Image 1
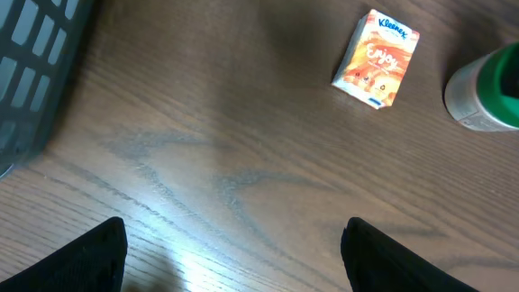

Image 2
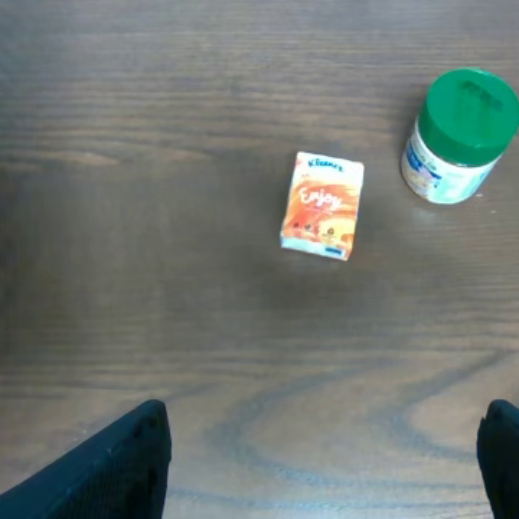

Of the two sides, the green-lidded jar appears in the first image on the right.
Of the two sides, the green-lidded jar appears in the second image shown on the right.
